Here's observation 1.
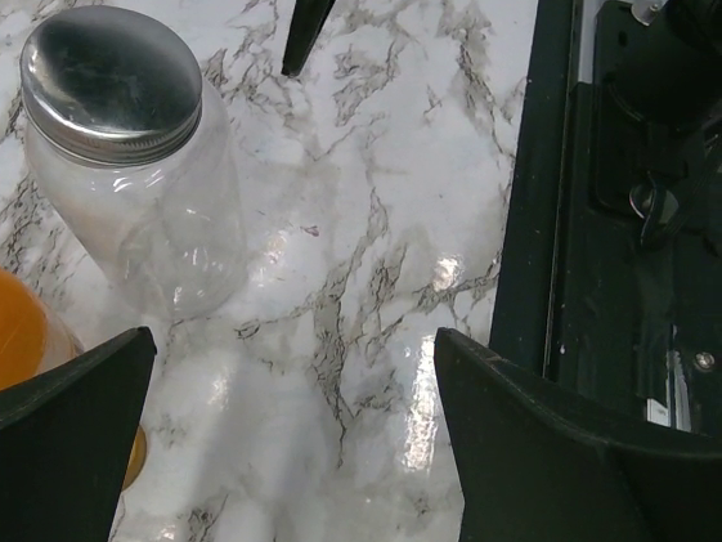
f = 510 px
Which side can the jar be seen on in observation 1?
Left.

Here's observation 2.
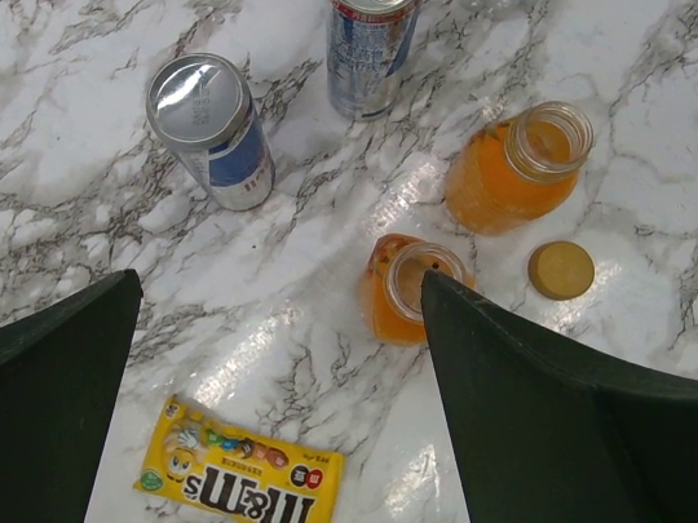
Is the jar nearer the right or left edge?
Right.

